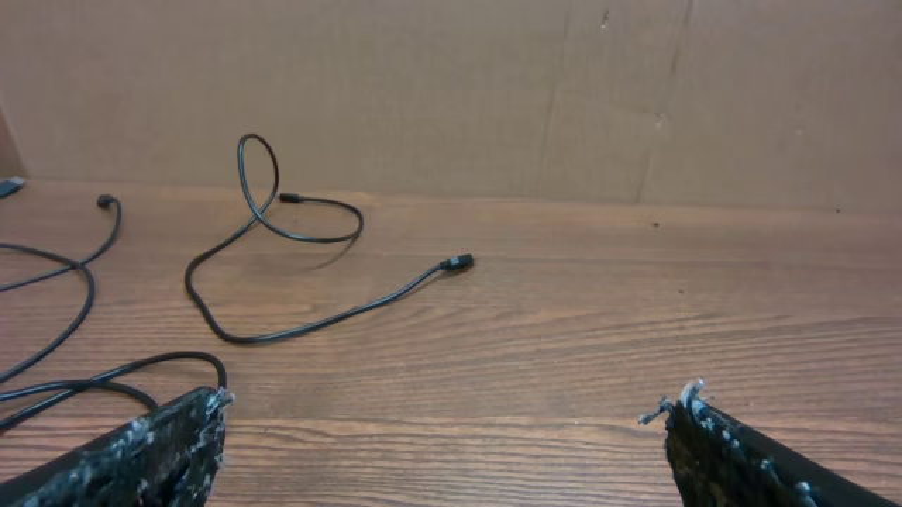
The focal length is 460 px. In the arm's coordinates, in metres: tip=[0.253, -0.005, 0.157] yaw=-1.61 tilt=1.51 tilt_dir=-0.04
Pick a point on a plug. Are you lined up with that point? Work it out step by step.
Plug: pixel (458, 262)
Going straight down, the gripper lands: below the picture
Gap right in the picture ≈ 0.017 m
Gap up in the picture ≈ 0.324 m
Picture right, in the arm's axes = (cos(yaw), sin(yaw)) = (cos(-1.61), sin(-1.61)) = (-0.039, -0.999)
Picture up, in the arm's axes = (-sin(yaw), cos(yaw)) = (0.999, -0.039)
Move = gap right × picture right + gap up × picture up = 0.017 × (-0.039, -0.999) + 0.324 × (0.999, -0.039) = (0.323, -0.030) m
Goal = tip + move = (0.253, -0.005) + (0.323, -0.030) = (0.576, -0.035) m
Distance to move = √(0.323² + (-0.030)²) = 0.324 m
Lined up (within 0.02 m)? 0.324 ≥ 0.02, so no
